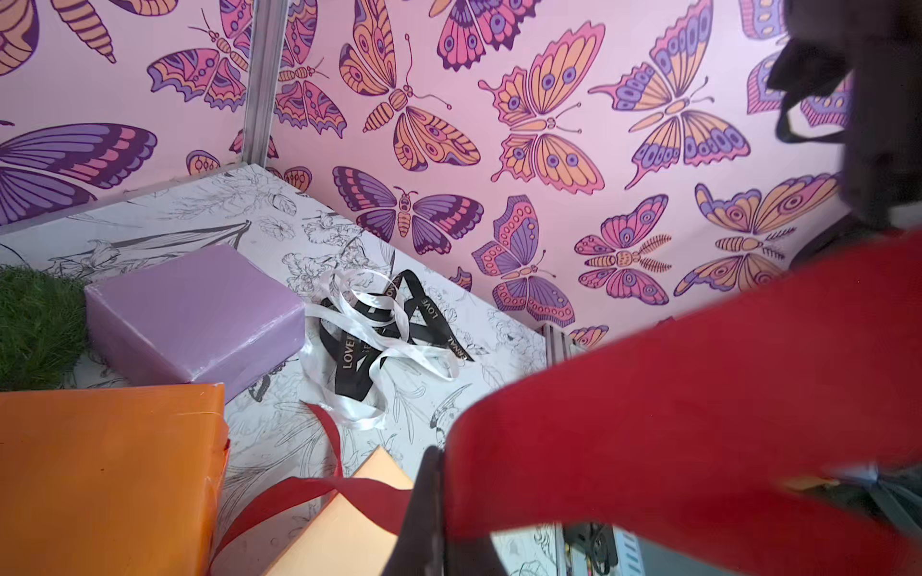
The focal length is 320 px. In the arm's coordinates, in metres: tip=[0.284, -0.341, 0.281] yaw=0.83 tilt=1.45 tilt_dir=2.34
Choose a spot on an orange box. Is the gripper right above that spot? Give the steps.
Orange box: pixel (113, 459)
Spot straight below the gripper: (446, 464)
Error right in the image ≈ -0.151 m
Error up in the image ≈ 0.061 m
Image right, in the arm's axes = (cos(yaw), sin(yaw)) = (cos(0.83), sin(0.83)) = (0.675, 0.738)
Image up, in the arm's axes = (-sin(yaw), cos(yaw)) = (-0.738, 0.675)
Move = error right · image right + error up · image up = -0.151 · (0.675, 0.738) + 0.061 · (-0.738, 0.675) = (-0.147, -0.070) m
Goal = tip + move = (0.284, -0.341) + (-0.147, -0.070) = (0.137, -0.411) m
Distance to move = √((-0.147)² + (-0.070)²) = 0.163 m
Lined up (within 0.02 m)? 0.163 ≥ 0.02, so no
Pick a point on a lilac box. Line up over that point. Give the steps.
Lilac box: pixel (193, 318)
Spot straight below the gripper: (446, 464)
Error right in the image ≈ -0.171 m
Error up in the image ≈ 0.178 m
Image right, in the arm's axes = (cos(yaw), sin(yaw)) = (cos(0.83), sin(0.83)) = (0.675, 0.738)
Image up, in the arm's axes = (-sin(yaw), cos(yaw)) = (-0.738, 0.675)
Move = error right · image right + error up · image up = -0.171 · (0.675, 0.738) + 0.178 · (-0.738, 0.675) = (-0.247, -0.006) m
Goal = tip + move = (0.284, -0.341) + (-0.247, -0.006) = (0.037, -0.347) m
Distance to move = √((-0.247)² + (-0.006)²) = 0.247 m
Lined up before the move (within 0.02 m)? 0.247 ≥ 0.02, so no
